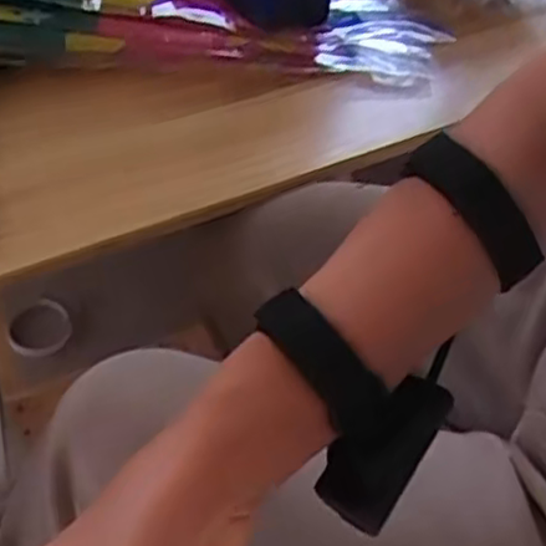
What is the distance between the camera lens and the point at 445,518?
1.415 ft

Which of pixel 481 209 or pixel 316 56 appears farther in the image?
pixel 316 56

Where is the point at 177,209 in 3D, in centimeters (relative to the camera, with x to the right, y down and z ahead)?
(-6.7, -4.5, 56.6)

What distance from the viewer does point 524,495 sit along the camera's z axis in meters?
0.43

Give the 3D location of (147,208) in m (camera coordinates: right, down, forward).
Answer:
(-0.088, -0.045, 0.562)

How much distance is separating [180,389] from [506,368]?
204 mm

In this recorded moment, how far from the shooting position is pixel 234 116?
2.044ft

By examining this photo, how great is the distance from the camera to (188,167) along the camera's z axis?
1.935 ft

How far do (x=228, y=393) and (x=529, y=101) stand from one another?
0.17m

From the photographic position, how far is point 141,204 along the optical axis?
0.56m

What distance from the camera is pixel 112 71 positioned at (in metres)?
0.62

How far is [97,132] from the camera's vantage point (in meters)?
0.60

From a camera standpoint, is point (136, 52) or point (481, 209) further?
point (136, 52)

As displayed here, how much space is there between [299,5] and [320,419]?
0.41 metres

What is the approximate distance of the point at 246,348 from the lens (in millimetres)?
333

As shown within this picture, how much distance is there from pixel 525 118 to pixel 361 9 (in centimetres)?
38.2

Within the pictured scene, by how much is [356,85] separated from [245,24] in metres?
0.10

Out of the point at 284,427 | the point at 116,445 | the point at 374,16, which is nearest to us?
the point at 284,427

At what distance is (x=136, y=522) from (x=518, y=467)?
0.23 m

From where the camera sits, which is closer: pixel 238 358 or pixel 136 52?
pixel 238 358

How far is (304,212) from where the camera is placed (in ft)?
1.95

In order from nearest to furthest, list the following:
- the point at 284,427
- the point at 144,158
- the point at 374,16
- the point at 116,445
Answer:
the point at 284,427, the point at 116,445, the point at 144,158, the point at 374,16

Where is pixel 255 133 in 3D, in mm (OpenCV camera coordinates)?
(-13, -107, 617)
